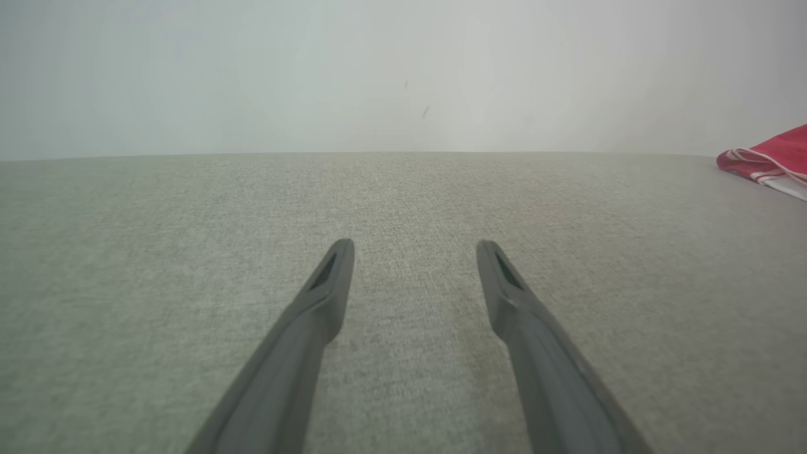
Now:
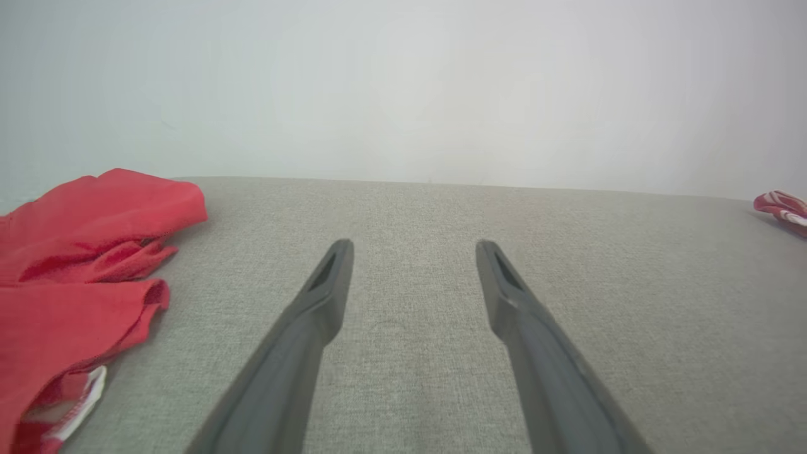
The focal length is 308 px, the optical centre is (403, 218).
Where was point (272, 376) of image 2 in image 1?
on the gripper
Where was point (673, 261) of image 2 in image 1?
[694, 239]
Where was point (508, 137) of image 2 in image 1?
[439, 94]
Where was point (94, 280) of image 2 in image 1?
out of view
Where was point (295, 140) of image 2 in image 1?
[131, 102]
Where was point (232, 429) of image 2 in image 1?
on the gripper
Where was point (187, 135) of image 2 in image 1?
out of view
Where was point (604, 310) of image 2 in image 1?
[647, 362]
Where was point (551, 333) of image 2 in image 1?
on the gripper
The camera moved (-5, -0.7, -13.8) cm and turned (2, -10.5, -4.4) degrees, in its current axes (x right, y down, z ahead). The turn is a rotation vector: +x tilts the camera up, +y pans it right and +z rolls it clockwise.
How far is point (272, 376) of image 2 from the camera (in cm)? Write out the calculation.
In image 1: it moves with the camera, so can't triangulate
Depth by eye ≈ 6.1 cm
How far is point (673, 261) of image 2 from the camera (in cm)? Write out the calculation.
In image 1: (694, 239)
Lens distortion: too large to triangulate
Depth by eye ≈ 28.2 cm
